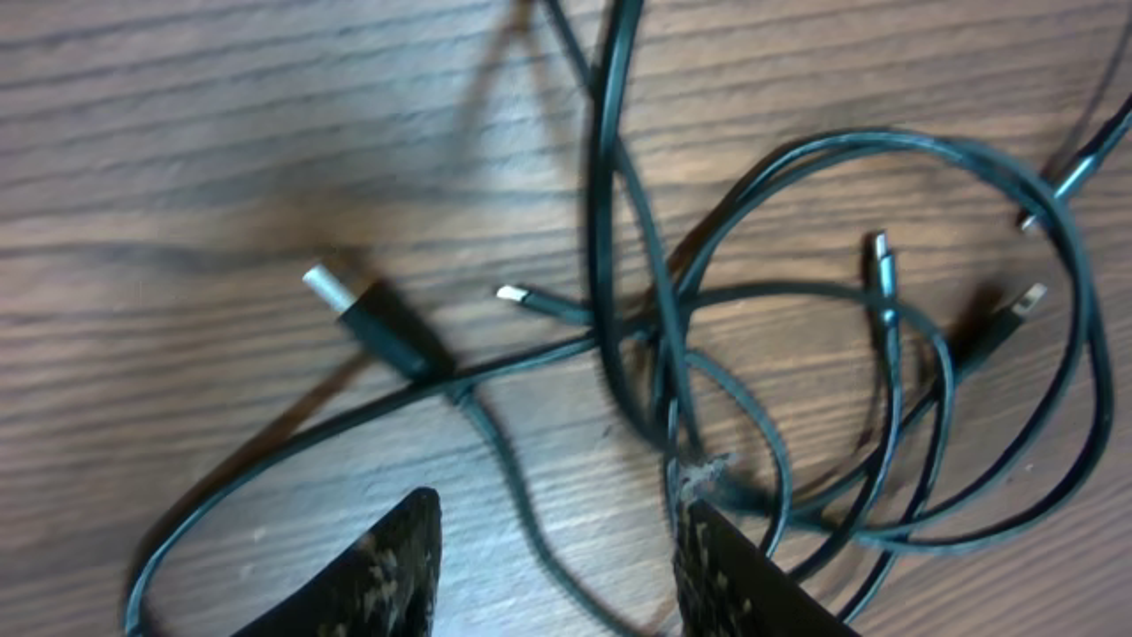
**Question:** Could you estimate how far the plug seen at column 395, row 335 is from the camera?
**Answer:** approximately 0.144 m

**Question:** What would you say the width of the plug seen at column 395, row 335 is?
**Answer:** approximately 0.015 m

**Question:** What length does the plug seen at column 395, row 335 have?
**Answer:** approximately 0.040 m

